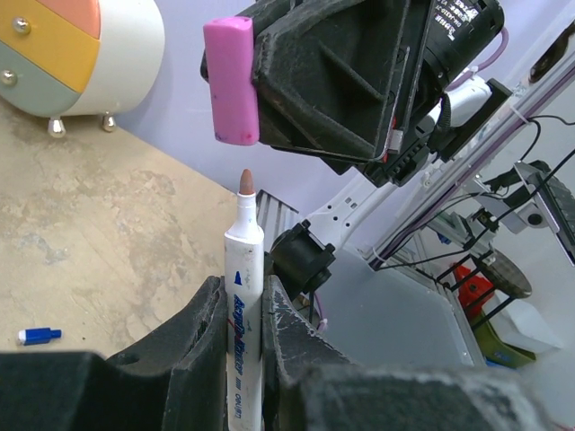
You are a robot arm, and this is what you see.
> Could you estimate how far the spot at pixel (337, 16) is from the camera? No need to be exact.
13 cm
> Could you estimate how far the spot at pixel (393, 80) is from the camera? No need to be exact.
16 cm
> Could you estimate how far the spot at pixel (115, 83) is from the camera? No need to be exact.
59 cm
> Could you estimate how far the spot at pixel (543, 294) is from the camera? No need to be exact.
271 cm
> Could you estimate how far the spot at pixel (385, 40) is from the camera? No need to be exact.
16 cm
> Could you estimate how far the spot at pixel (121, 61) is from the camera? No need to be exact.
57 cm
